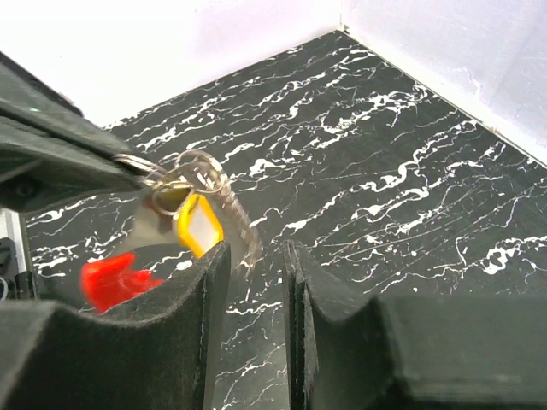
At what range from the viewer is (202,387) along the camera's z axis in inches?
3.93

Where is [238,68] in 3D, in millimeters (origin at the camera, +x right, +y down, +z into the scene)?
(-73, -289, 695)

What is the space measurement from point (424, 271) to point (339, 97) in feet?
1.151

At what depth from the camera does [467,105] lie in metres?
0.571

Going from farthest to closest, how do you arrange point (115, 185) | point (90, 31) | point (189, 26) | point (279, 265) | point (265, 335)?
point (189, 26) > point (90, 31) > point (279, 265) > point (265, 335) > point (115, 185)

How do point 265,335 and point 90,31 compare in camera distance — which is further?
point 90,31

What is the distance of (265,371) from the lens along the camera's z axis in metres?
0.363

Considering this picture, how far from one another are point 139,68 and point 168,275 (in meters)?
0.403

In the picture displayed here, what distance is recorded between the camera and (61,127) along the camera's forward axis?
116 millimetres

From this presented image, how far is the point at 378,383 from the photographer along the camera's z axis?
38mm

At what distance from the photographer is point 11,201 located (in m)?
0.153

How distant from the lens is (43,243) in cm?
48.8

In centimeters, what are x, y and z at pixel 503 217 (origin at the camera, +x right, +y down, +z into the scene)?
(30.8, 1.2, 44.6)

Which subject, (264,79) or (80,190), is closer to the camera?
(80,190)

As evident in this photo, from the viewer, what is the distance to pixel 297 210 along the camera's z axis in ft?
1.576

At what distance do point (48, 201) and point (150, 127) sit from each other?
0.494 meters

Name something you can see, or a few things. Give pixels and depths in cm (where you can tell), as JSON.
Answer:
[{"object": "keyring", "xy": [195, 171]}, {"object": "blurred silvery blade", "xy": [245, 235]}, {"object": "red-headed key", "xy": [109, 278], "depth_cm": 14.3}, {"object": "yellow-headed key", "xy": [198, 224], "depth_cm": 14.8}]

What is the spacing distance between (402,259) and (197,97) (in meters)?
0.476
